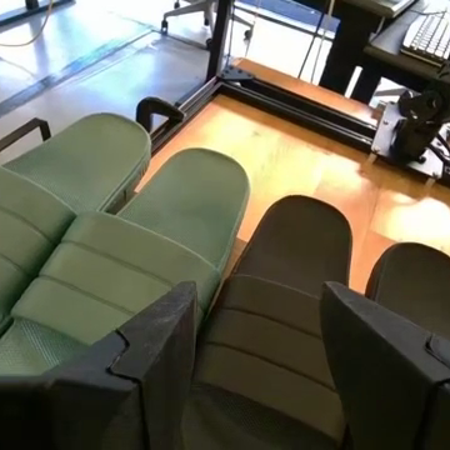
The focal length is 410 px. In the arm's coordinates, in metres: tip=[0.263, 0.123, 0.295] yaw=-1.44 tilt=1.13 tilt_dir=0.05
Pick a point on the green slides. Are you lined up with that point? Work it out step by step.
Green slides: pixel (35, 270)
Where the gripper would land if lowered vertically: (205, 434)
Error right in the picture: about -0.095 m
Error up in the picture: about 0.070 m
Picture right, in the arm's axes = (cos(yaw), sin(yaw)) = (cos(-1.44), sin(-1.44)) = (0.130, -0.991)
Picture up, in the arm's axes = (-sin(yaw), cos(yaw)) = (0.991, 0.130)
Move = error right * picture right + error up * picture up = -0.095 * (0.130, -0.991) + 0.070 * (0.991, 0.130) = (0.057, 0.103) m
New position = tip + move = (0.263, 0.123) + (0.057, 0.103) = (0.320, 0.226) m
Distance to move = sqrt(0.057^2 + 0.103^2) = 0.118 m
Lined up (within 0.02 m)? 0.118 >= 0.02, so no
